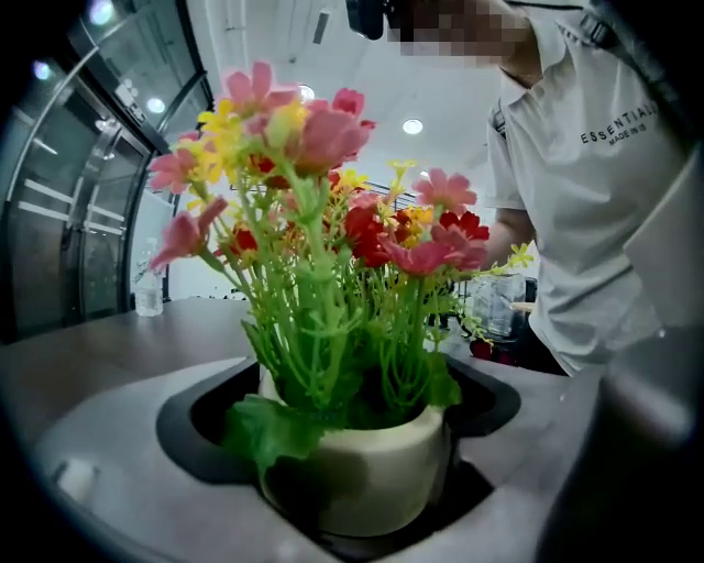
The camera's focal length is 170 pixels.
<question>the depth at the surface at (x=200, y=277)?
A. 2.62 meters
B. 5.58 meters</question>
<answer>A.</answer>
<question>At what distance from the camera does the surface at (x=408, y=199) appear?
A. 8.70 meters
B. 4.82 meters</question>
<answer>B.</answer>
<question>Measure how far the surface at (x=408, y=199) and the surface at (x=200, y=277) are from each other.
A. 11.36 meters
B. 4.14 meters
C. 5.79 meters
D. 8.11 meters</question>
<answer>C.</answer>
